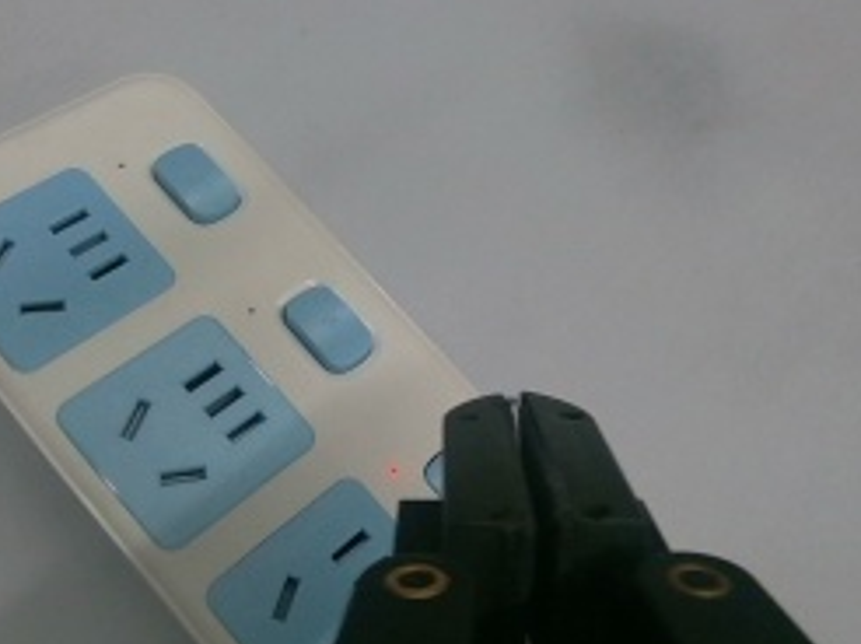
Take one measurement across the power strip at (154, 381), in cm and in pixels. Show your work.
True size ≈ 6.8 cm
Opposite edges: (54, 463), (332, 239)
Apparent size = √((332 - 54)² + (463 - 239)²) = 357 px
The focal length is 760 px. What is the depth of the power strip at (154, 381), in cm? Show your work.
Distance from the camera = focal length × true size / apparent size = 760 × 6.8 / 357 = 14.5 cm
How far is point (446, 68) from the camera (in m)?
0.222
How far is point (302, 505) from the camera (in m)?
0.138
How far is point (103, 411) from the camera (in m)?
0.136
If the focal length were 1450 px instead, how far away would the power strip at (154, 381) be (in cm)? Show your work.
Distance from the camera = focal length × true size / apparent size = 1450 × 6.8 / 357 = 27.6 cm
